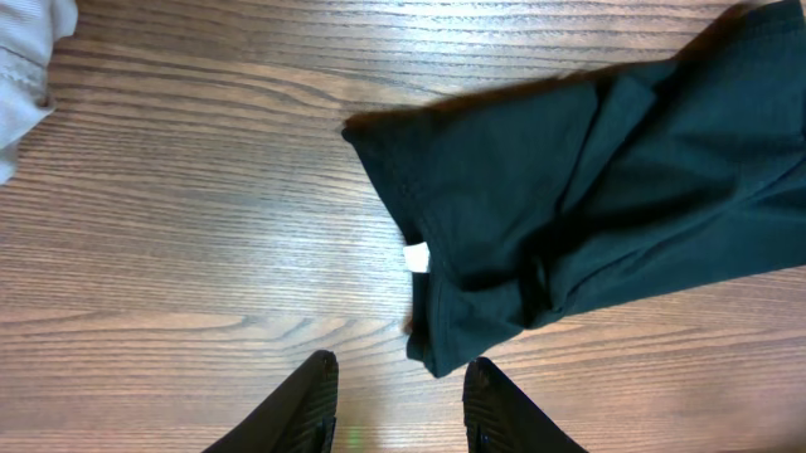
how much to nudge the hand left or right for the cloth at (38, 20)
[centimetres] Left by 11.1 centimeters
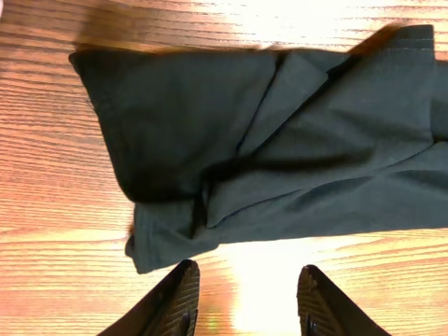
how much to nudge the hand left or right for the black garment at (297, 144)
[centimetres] Right by 3.7 centimeters
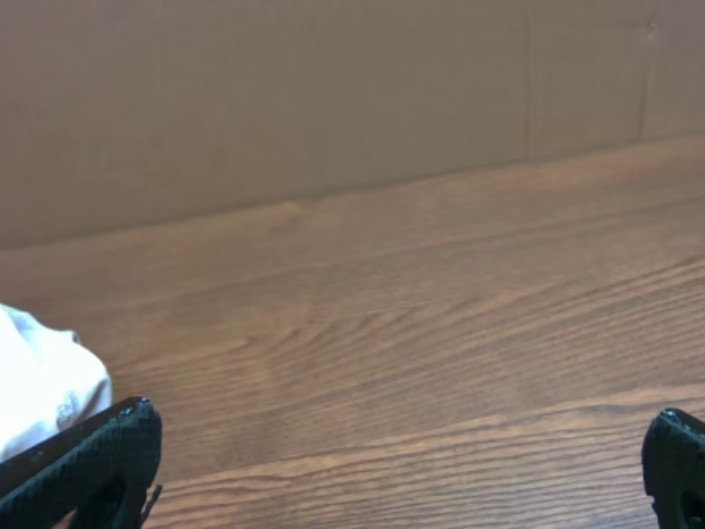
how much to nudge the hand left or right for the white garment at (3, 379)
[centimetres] Left by 20.4 centimeters
